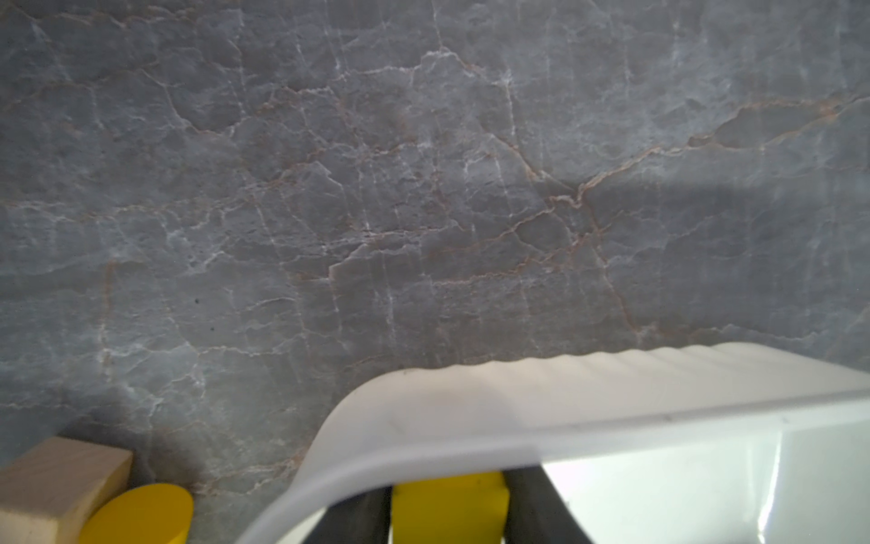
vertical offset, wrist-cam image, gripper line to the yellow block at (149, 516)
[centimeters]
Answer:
3.8 centimetres down
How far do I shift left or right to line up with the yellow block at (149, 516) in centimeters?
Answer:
10.6 centimetres left
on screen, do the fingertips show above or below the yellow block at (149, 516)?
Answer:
above
